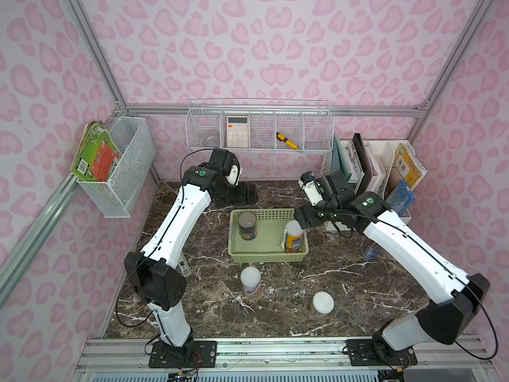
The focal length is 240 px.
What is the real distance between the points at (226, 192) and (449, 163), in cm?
82.8
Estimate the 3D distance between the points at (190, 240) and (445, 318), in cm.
85.7
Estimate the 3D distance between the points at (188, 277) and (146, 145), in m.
0.54
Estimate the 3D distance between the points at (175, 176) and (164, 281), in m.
0.90
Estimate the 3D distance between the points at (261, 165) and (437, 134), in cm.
74.0
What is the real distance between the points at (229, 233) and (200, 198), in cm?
43.0
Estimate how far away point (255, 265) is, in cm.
94.2
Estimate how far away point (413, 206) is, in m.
1.09
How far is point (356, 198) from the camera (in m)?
0.54
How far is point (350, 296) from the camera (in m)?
0.86
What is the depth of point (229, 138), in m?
0.97
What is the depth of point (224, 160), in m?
0.63
